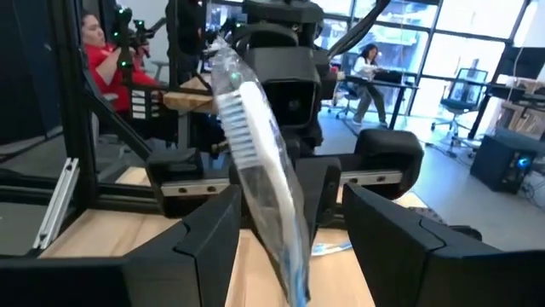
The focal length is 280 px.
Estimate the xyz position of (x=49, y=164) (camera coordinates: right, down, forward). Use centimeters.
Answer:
(-179.7, 10.9, 223.2)

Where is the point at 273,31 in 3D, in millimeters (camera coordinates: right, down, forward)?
(2, -89, 208)

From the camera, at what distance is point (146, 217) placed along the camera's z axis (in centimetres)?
53.1

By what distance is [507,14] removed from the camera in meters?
4.148

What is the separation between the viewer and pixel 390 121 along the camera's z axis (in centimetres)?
433.7

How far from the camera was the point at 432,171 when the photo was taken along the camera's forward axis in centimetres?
302.6

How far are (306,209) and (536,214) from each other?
10.627ft

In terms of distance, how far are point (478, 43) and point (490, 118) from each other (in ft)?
4.971

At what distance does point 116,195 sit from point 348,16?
4507 millimetres

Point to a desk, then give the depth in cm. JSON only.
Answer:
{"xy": [397, 85], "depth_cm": 412.2}

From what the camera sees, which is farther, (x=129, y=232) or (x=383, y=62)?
(x=383, y=62)

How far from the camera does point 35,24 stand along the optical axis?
2.587 meters

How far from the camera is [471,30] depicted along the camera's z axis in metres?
4.256

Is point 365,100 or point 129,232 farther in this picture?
point 365,100

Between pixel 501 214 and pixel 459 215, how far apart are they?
413 mm

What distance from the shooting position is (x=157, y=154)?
18.5cm

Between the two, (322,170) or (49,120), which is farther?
(49,120)

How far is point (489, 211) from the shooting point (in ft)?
7.773
